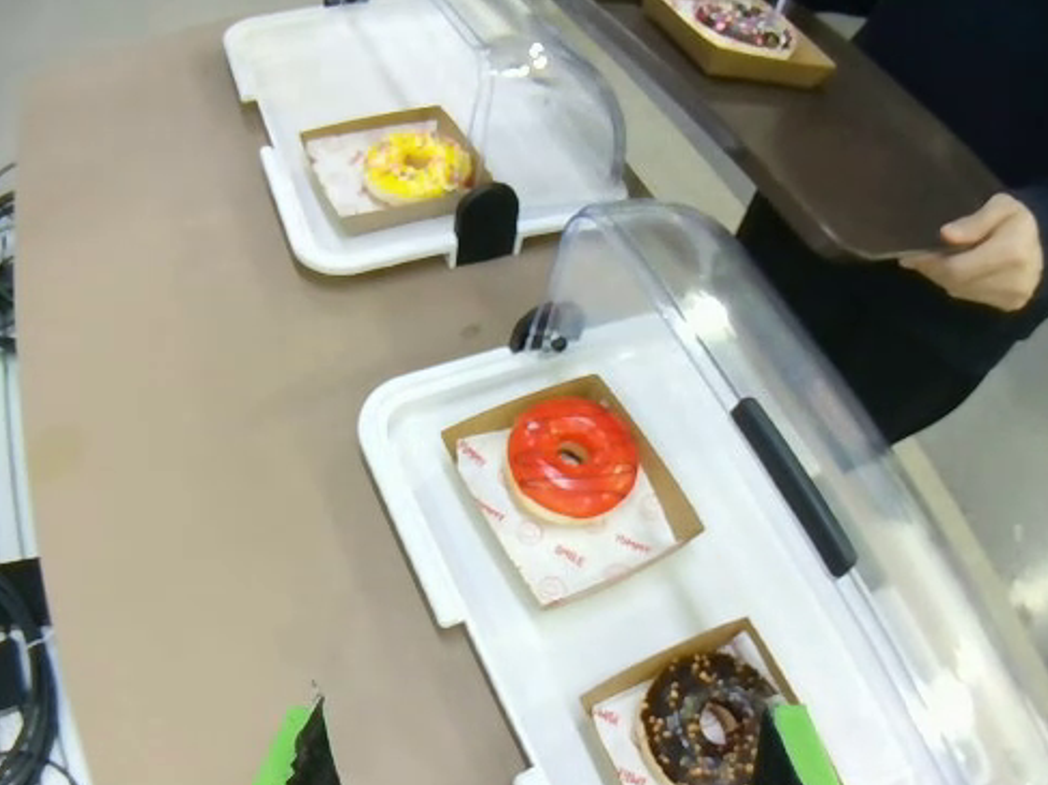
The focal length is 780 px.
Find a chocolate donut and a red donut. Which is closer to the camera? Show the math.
Chocolate donut: at (696, 684), depth ~ 45.6 cm
Red donut: at (573, 452), depth ~ 52.3 cm
Comparison: 45.6 < 52.3
Closer to the camera: chocolate donut
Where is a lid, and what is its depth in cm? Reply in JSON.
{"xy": [644, 259], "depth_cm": 41.1}
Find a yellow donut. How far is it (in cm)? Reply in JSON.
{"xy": [409, 166], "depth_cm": 63.9}
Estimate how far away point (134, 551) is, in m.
0.48
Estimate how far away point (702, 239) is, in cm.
43.6
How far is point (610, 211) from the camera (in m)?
0.42
